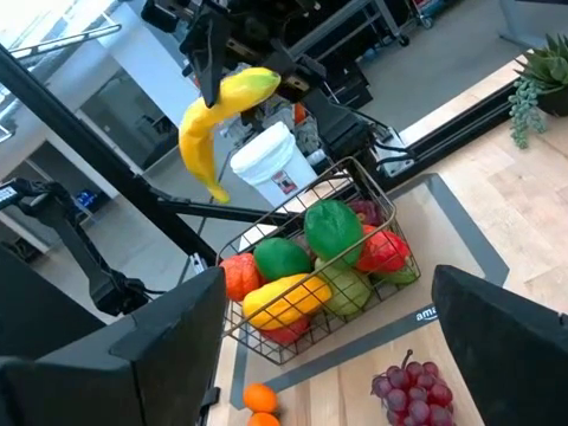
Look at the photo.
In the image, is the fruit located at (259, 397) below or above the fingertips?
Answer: Below.
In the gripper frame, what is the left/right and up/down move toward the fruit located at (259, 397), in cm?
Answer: Left by 5.0 centimeters, down by 32.0 centimeters.
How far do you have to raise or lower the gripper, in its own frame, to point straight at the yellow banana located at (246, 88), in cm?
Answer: Up by 4.2 centimeters.
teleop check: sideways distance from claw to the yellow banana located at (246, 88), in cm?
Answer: Left by 5.0 centimeters.
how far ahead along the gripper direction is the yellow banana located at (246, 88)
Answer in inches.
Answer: 10.0 inches.
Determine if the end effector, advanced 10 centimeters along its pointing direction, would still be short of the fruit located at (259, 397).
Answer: Yes.
